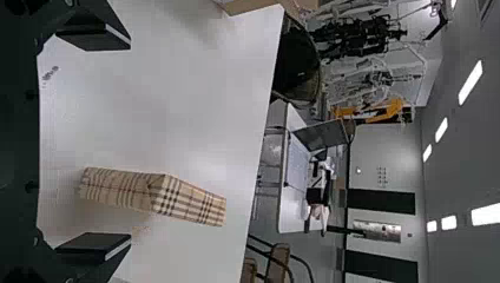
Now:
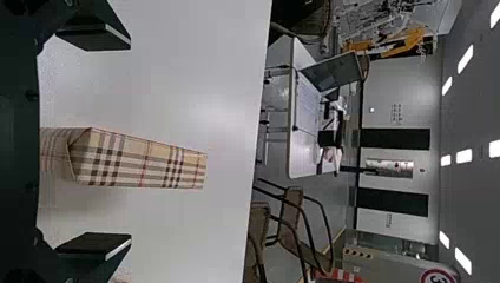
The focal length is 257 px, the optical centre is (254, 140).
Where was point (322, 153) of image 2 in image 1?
[310, 211]
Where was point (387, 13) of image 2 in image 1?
[369, 85]
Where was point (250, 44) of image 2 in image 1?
[254, 110]
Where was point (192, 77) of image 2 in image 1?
[209, 136]
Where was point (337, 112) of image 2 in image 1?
[325, 171]
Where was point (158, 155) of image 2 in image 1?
[197, 196]
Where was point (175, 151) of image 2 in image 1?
[207, 195]
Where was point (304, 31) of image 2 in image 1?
[296, 97]
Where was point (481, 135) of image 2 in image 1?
[463, 202]
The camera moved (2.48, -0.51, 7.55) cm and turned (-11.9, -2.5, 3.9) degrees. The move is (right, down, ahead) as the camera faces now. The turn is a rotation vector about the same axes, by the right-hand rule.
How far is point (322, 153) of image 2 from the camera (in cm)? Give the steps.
In image 1: (310, 211)
Lens distortion: small
Corrected for the turn = (310, 211) rotated by (11.9, 2.5, -3.9) degrees = (323, 152)
Disparity in x = 323 - 322 = 1 px, too small to triangulate
Depth by eye ~ 146.7 cm
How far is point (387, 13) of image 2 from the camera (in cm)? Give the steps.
In image 1: (369, 85)
Lens distortion: small
Corrected for the turn = (369, 85) rotated by (11.9, 2.5, -3.9) degrees = (386, 15)
Disparity in y = 15 - 13 = 2 px, too small to triangulate
Depth by eye ~ 356.6 cm
